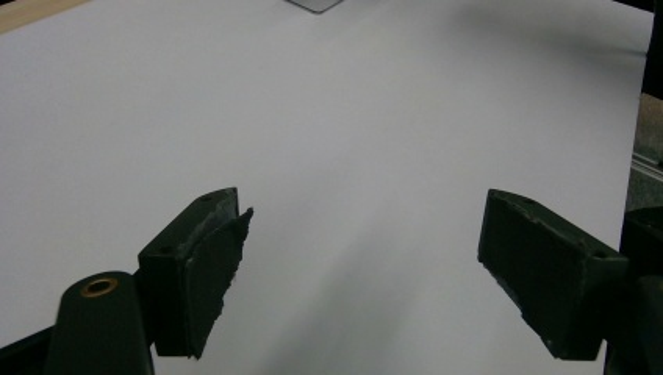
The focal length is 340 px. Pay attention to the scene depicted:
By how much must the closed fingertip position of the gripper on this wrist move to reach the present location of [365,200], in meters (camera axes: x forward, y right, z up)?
(0.114, 0.013, -0.001)

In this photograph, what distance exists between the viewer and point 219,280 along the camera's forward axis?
0.269ft

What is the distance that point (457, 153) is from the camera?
25.9 centimetres

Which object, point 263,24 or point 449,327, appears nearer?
point 449,327

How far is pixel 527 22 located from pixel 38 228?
0.49 m

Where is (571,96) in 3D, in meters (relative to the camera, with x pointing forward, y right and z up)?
(0.315, 0.225, 0.086)

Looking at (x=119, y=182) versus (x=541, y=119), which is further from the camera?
(x=541, y=119)

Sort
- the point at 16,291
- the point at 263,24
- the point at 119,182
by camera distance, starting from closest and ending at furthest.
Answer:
the point at 16,291 < the point at 119,182 < the point at 263,24

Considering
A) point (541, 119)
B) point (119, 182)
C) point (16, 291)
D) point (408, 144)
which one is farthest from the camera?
point (541, 119)

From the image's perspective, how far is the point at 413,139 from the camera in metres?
0.26

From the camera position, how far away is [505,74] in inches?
12.85

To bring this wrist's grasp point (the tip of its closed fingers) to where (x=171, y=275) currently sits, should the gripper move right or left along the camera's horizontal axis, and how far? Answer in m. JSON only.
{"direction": "left", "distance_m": 0.041}

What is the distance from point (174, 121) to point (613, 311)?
0.27m

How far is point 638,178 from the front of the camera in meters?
1.17

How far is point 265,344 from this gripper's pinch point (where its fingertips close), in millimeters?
102

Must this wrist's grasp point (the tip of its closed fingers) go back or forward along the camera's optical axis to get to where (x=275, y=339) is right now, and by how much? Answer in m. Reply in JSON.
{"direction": "forward", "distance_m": 0.060}

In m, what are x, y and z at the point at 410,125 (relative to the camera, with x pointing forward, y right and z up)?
(0.273, 0.063, 0.050)

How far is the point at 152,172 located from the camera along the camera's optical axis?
226mm

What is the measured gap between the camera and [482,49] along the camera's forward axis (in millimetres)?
348

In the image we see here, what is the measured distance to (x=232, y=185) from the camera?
226 mm

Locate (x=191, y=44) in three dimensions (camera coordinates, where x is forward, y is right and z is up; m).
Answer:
(0.312, -0.130, 0.133)

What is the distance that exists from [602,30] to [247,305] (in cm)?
48.9

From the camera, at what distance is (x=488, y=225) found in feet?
0.31

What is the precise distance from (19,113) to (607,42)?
0.56m

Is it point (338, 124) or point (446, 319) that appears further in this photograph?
point (338, 124)

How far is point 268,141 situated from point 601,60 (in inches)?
14.33

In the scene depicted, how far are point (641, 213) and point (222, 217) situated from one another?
493mm
